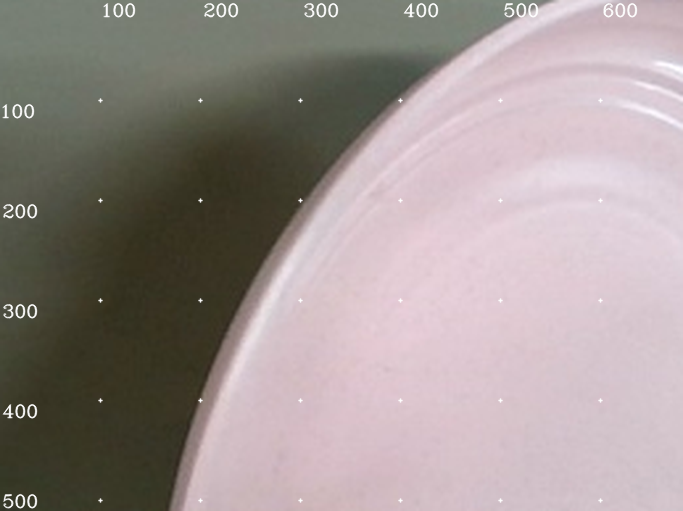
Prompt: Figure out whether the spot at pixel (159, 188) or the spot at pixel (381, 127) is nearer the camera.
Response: the spot at pixel (381, 127)

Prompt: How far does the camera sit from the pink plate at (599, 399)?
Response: approx. 19.5 cm

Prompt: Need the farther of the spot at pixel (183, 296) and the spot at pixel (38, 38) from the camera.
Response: the spot at pixel (183, 296)

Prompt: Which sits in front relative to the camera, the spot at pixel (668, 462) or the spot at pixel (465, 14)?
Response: the spot at pixel (668, 462)

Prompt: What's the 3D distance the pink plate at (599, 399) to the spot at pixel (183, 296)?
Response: approx. 9.1 cm

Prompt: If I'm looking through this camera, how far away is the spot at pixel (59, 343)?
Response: approx. 21.2 cm

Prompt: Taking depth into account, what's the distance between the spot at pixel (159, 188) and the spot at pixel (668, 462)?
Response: approx. 11.7 cm

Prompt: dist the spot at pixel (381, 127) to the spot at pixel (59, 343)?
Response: approx. 9.8 cm

